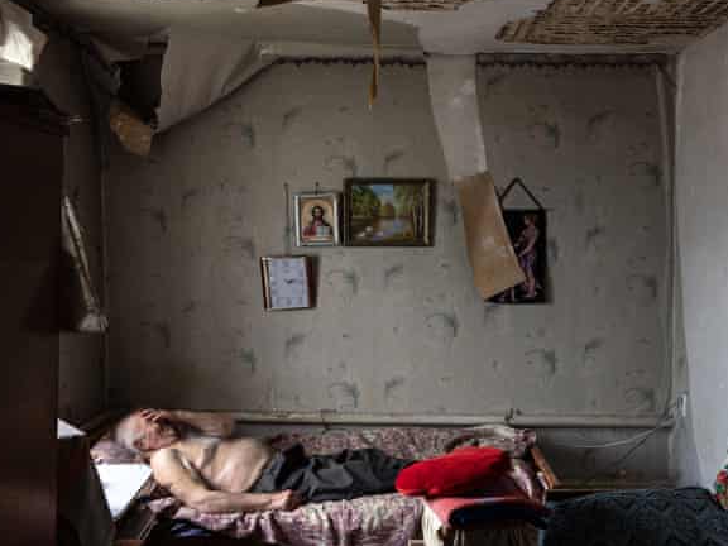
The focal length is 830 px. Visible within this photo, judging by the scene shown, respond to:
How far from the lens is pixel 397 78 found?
4679mm

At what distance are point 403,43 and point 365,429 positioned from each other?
6.97 ft

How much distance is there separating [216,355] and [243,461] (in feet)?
2.52

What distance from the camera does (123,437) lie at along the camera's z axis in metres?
4.31

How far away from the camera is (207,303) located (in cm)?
479

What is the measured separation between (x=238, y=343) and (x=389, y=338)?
0.86 metres

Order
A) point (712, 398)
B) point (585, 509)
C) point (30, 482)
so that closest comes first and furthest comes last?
point (30, 482)
point (585, 509)
point (712, 398)

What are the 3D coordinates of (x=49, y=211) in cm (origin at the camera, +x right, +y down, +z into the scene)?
(-58, -11, 158)

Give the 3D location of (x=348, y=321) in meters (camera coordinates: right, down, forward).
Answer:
(-0.09, 0.28, 4.74)

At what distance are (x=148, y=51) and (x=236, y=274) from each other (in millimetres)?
1294

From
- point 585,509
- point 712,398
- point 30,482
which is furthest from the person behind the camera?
point 712,398

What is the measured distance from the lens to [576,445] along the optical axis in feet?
15.3

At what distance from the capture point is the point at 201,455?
4249 millimetres

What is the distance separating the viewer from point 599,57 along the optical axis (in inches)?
181

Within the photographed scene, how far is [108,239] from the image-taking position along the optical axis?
15.8 ft

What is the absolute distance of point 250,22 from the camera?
4.07 metres

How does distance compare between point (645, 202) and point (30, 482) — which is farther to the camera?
point (645, 202)

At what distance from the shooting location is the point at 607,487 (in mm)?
4551

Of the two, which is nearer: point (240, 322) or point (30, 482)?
point (30, 482)

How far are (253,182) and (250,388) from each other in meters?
1.17

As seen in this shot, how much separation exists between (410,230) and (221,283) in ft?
3.64

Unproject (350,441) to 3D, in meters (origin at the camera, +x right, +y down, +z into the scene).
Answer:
(-0.07, 0.92, 4.56)
